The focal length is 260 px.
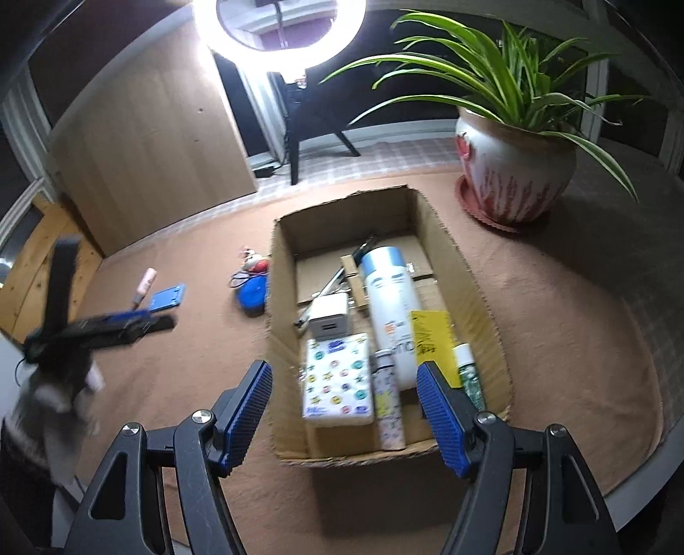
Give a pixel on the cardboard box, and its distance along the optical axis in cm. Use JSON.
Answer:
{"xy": [466, 275], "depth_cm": 20.5}

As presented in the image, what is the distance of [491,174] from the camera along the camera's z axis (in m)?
0.23

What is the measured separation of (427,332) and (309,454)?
147mm

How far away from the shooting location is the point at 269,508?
0.18 m

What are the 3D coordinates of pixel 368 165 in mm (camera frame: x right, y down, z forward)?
(46, -242, 449)

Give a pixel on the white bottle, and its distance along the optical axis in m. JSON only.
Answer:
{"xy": [391, 308], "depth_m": 0.230}

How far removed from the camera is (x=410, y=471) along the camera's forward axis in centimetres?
17.9

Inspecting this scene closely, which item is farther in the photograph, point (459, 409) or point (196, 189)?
point (196, 189)

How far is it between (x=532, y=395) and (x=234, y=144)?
57.7cm

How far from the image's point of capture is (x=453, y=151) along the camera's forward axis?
435 millimetres

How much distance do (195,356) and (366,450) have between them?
23.2cm

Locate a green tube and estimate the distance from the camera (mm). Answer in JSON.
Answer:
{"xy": [468, 376], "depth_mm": 192}

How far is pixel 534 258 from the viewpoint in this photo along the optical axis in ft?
0.86

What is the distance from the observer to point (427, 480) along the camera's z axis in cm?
17.1

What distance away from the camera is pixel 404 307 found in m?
0.23

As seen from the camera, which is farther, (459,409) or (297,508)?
(297,508)

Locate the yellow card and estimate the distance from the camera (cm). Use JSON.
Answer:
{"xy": [432, 341], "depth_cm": 21.3}

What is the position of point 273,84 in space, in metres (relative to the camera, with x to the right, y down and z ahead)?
(-0.141, -0.429, 0.395)

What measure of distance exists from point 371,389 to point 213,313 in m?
0.23

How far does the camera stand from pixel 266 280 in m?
0.31

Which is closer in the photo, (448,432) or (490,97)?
(448,432)
